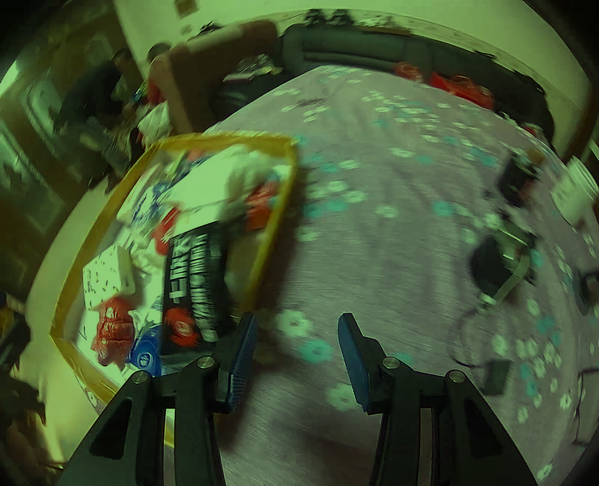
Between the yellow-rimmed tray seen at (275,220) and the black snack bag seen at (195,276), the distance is 80 mm.
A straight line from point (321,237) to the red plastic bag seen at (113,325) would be 223 mm long.
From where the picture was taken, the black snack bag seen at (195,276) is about 136 mm away.
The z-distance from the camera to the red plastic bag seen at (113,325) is 158 mm.
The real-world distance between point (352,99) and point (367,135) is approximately 145 mm.
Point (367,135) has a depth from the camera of 300 mm.
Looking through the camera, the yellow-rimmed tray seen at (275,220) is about 186 mm away.
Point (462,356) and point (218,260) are 216 mm apart.
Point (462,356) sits 150 mm from the camera.
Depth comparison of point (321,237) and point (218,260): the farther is point (321,237).
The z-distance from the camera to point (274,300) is 198 mm.
